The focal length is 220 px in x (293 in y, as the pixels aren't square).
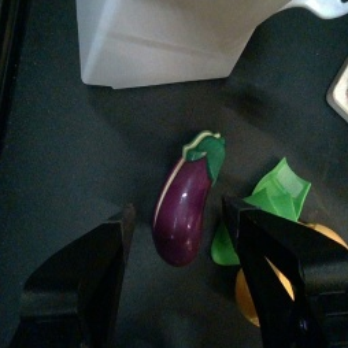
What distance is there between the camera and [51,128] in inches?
6.65

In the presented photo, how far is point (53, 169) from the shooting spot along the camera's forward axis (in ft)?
0.561

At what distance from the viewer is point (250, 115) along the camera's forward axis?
160 mm

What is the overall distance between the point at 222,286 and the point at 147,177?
0.290 feet

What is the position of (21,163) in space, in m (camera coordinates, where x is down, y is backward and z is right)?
(-0.006, -0.172, -0.123)

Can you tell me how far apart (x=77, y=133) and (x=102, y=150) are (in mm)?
22

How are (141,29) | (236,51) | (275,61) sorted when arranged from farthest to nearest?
(275,61)
(236,51)
(141,29)

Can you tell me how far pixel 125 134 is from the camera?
166 mm

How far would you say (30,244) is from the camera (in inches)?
6.96

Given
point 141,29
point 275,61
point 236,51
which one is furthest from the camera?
point 275,61

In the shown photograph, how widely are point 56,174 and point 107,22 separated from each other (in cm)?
11.6

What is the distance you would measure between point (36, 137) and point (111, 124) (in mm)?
62

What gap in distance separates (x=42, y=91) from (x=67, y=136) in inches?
1.28

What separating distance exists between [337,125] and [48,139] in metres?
0.221

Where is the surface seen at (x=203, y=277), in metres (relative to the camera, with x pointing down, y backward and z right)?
(0.062, -0.170, 0.023)

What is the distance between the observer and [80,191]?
0.171m

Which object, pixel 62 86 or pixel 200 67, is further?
pixel 62 86

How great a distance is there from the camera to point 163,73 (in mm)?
140

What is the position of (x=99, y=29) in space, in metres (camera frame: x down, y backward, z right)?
(-0.048, -0.095, -0.033)

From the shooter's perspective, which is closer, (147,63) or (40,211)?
(147,63)

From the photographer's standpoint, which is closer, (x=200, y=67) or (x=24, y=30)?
(x=200, y=67)

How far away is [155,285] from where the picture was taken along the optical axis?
173 mm

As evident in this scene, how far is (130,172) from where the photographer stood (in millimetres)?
168
